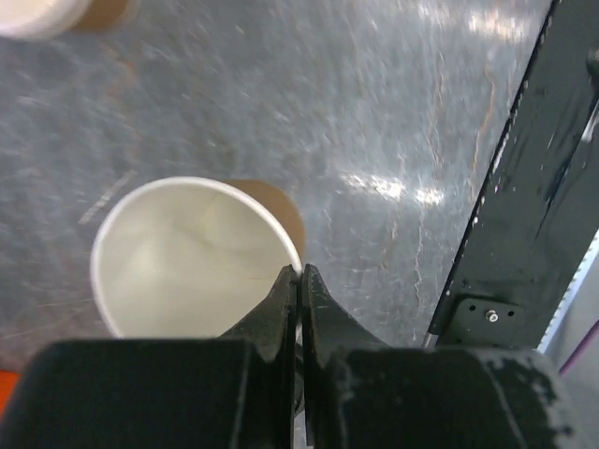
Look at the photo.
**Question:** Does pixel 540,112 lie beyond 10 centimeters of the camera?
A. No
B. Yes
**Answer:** B

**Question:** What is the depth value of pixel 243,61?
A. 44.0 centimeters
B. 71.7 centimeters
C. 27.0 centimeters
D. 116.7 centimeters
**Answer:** C

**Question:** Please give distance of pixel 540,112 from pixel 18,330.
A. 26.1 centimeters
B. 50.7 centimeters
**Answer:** B

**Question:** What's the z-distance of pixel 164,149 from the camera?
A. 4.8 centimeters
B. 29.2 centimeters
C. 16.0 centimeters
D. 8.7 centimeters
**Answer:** B

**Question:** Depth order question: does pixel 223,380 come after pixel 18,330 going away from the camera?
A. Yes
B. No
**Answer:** B

